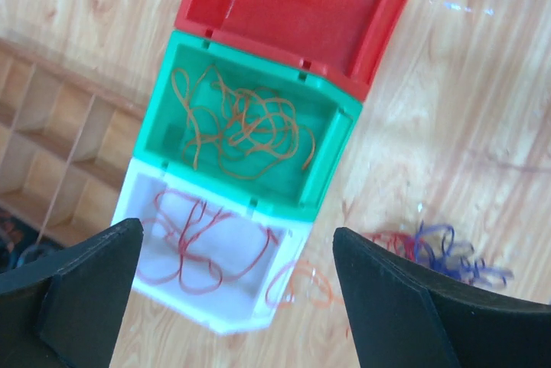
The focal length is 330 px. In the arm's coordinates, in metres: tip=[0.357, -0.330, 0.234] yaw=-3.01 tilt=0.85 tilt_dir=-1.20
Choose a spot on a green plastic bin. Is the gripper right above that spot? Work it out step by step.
Green plastic bin: at (298, 193)
Going straight down, the gripper lands at: (285, 198)
Gap right in the picture ≈ 0.011 m
Gap up in the picture ≈ 0.005 m
Picture right, in the arm's axes = (cos(yaw), sin(yaw)) = (cos(-3.01), sin(-3.01)) = (-0.991, -0.131)
Picture up, in the arm's axes = (-sin(yaw), cos(yaw)) = (0.131, -0.991)
Move = gap right · picture right + gap up · picture up = 0.011 · (-0.991, -0.131) + 0.005 · (0.131, -0.991) = (-0.010, -0.006) m
New position = tip + move = (0.357, -0.330) + (-0.010, -0.006) = (0.347, -0.336) m
Length of the move = √((-0.010)² + (-0.006)²) = 0.012 m
Lined up (within 0.02 m)? 0.012 < 0.02, so yes
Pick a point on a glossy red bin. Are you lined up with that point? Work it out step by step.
Glossy red bin: at (323, 36)
Going straight down, the gripper lands at: (285, 198)
Gap right in the picture ≈ 0.030 m
Gap up in the picture ≈ 0.163 m
Picture right, in the arm's axes = (cos(yaw), sin(yaw)) = (cos(-3.01), sin(-3.01)) = (-0.991, -0.131)
Picture up, in the arm's axes = (-sin(yaw), cos(yaw)) = (0.131, -0.991)
Move = gap right · picture right + gap up · picture up = 0.030 · (-0.991, -0.131) + 0.163 · (0.131, -0.991) = (-0.008, -0.165) m
New position = tip + move = (0.357, -0.330) + (-0.008, -0.165) = (0.349, -0.495) m
Length of the move = √((-0.008)² + (-0.165)²) = 0.165 m
Lined up (within 0.02 m)? 0.165 ≥ 0.02, so no
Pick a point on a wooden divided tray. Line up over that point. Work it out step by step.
Wooden divided tray: at (44, 129)
Going straight down, the gripper lands at: (285, 198)
Gap right in the picture ≈ -0.310 m
Gap up in the picture ≈ 0.074 m
Picture right, in the arm's axes = (cos(yaw), sin(yaw)) = (cos(-3.01), sin(-3.01)) = (-0.991, -0.131)
Picture up, in the arm's axes = (-sin(yaw), cos(yaw)) = (0.131, -0.991)
Move = gap right · picture right + gap up · picture up = -0.310 · (-0.991, -0.131) + 0.074 · (0.131, -0.991) = (0.317, -0.033) m
New position = tip + move = (0.357, -0.330) + (0.317, -0.033) = (0.674, -0.363) m
Length of the move = √(0.317² + (-0.033)²) = 0.319 m
Already lined up (within 0.02 m)? 0.319 ≥ 0.02, so no
